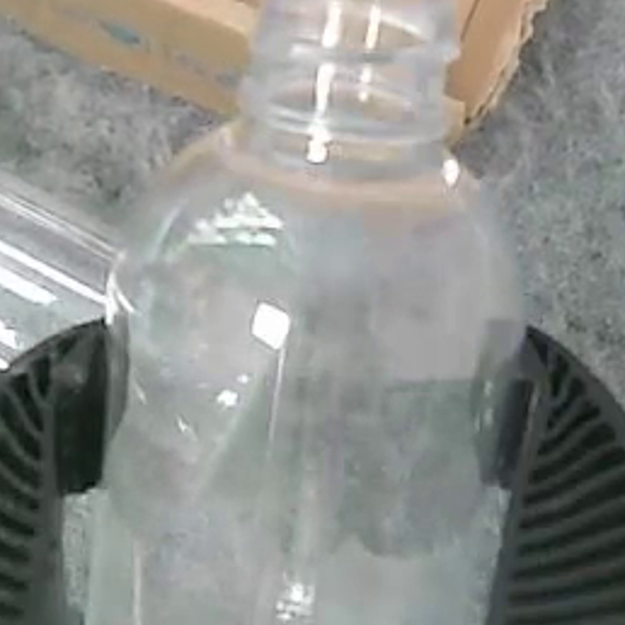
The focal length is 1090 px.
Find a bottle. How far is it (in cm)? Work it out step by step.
Position in the image: (316, 318)
Endpoints: (121, 357), (500, 388)
Size in pixels = sqrt((500 - 121)^2 + (388 - 357)^2) = 380 px
Actual size: about 4.8 cm
Depth = focal length * actual size / size in pixels = 1090 * 4.8 / 380 = 13.8 cm
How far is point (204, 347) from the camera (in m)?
0.14
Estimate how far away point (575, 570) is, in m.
0.10
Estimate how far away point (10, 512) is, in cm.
9.9
